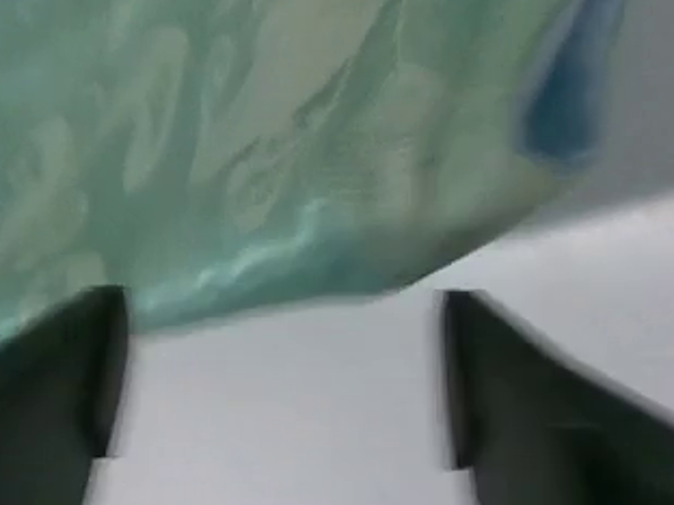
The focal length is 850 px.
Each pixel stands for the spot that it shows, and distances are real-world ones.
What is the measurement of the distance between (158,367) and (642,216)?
277 mm

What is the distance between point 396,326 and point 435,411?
3.7cm

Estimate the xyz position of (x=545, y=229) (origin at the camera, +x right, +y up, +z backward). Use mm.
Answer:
(73, 8, -301)

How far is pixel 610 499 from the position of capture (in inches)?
2.87

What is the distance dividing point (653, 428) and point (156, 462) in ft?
1.38

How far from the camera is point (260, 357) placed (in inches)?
15.98

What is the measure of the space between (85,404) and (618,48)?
0.693 feet

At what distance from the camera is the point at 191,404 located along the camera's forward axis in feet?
1.47

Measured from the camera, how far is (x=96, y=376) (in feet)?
0.45

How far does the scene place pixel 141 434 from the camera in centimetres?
48.0

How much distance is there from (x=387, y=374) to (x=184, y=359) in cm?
13.3

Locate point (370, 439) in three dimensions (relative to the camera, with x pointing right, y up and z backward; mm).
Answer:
(14, -79, -369)

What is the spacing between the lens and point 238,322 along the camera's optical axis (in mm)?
412

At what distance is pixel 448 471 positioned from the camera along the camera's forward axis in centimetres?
34.5

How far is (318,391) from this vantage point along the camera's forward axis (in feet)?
1.26

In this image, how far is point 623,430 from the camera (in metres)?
0.09

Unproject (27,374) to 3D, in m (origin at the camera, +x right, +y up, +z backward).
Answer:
(-0.039, -0.015, -0.107)
